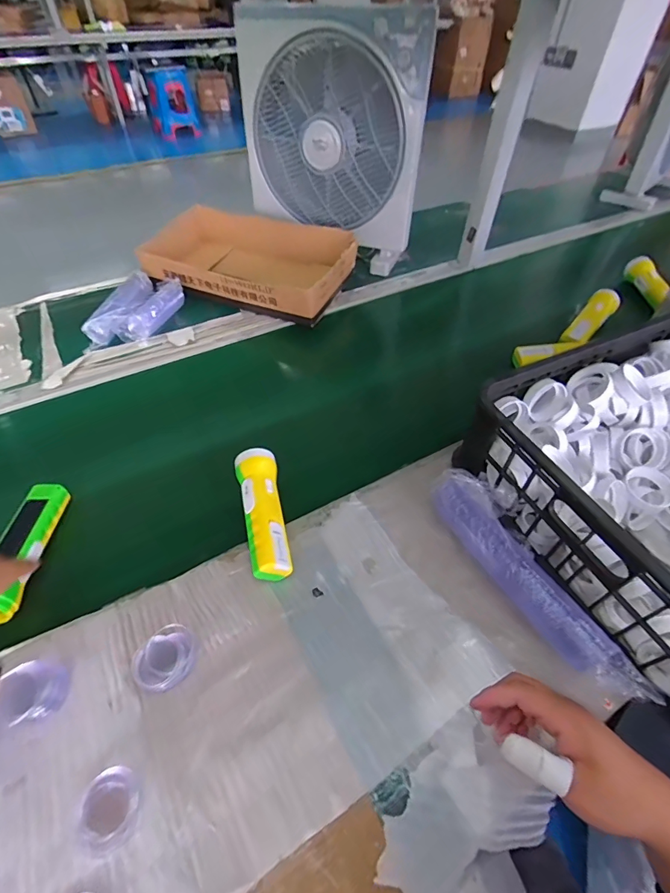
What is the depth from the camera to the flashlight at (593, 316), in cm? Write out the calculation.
Edge pixels: (613, 290), (565, 342)
True size across the view ≈ 13.7 cm
Size in the image = sqrt((613 - 565)^2 + (342 - 290)^2) = 71 px
Focal length ≈ 420 px
Distance = focal length * true size / size in the image = 420 * 13.7 / 71 = 81.0 cm
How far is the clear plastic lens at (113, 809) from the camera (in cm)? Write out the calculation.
Edge pixels: (118, 765), (100, 854)
True size across the view ≈ 7.5 cm
Size in the image = sqrt((118 - 100)^2 + (854 - 765)^2) = 91 px
Distance = focal length * true size / size in the image = 420 * 7.5 / 91 = 34.6 cm
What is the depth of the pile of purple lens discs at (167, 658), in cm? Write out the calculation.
Edge pixels: (164, 626), (164, 691)
True size across the view ≈ 6.4 cm
Size in the image = 691 - 626 = 65 px
Distance = focal length * true size / size in the image = 420 * 6.4 / 65 = 41.4 cm
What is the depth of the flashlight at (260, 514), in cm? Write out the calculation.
Edge pixels: (252, 448), (273, 581)
True size across the view ≈ 16.3 cm
Size in the image = sqrt((273 - 252)^2 + (581 - 448)^2) = 135 px
Distance = focal length * true size / size in the image = 420 * 16.3 / 135 = 50.7 cm
